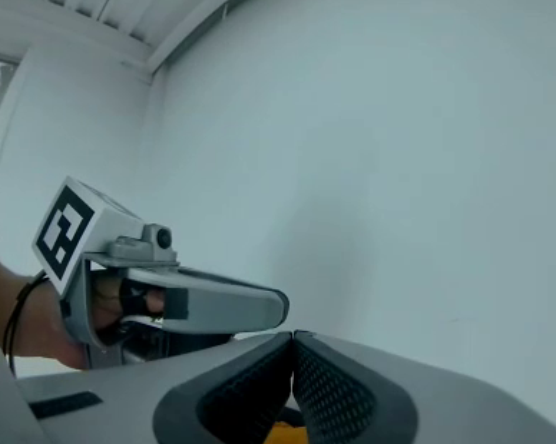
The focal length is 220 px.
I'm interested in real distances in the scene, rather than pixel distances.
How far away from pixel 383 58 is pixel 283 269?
0.768 m

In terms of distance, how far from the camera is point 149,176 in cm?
134.8

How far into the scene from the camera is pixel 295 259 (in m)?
0.668

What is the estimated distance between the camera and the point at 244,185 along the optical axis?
829 millimetres

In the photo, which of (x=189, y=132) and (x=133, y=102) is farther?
(x=133, y=102)

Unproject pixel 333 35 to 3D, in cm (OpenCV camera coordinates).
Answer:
(19.9, -72.6, 66.2)

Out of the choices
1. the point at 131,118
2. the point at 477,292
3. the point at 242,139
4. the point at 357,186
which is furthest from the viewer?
the point at 131,118

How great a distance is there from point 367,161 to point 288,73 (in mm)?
516

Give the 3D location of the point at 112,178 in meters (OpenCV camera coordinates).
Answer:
(-1.121, -0.290, 1.271)

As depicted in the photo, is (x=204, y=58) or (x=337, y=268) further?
(x=204, y=58)

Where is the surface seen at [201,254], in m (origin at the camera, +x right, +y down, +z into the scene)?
(-0.342, 0.143, 0.938)

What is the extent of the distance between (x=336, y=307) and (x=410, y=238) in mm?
279

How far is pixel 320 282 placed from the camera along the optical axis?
61.2cm

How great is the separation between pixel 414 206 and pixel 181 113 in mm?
1379

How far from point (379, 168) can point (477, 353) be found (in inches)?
21.42

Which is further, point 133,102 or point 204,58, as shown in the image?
point 133,102

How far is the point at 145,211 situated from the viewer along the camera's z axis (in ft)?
4.372

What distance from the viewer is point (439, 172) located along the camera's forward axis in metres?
0.448

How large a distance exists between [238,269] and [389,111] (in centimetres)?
73.5

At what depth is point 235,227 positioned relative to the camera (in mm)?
830

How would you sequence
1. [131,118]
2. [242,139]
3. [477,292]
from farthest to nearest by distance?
[131,118] > [242,139] > [477,292]

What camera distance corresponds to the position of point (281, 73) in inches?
31.03

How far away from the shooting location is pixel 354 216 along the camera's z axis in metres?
0.571
